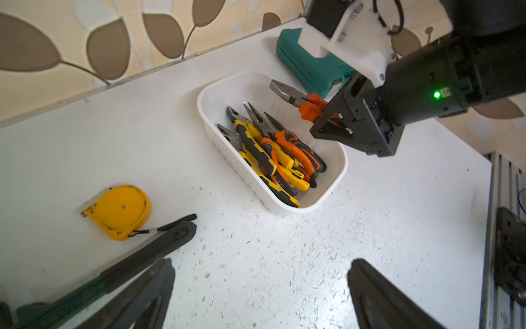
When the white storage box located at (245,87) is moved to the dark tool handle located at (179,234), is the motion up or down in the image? down
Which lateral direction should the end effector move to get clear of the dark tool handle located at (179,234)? right
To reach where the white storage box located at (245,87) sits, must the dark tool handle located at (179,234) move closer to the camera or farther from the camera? farther
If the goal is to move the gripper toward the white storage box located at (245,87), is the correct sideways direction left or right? left
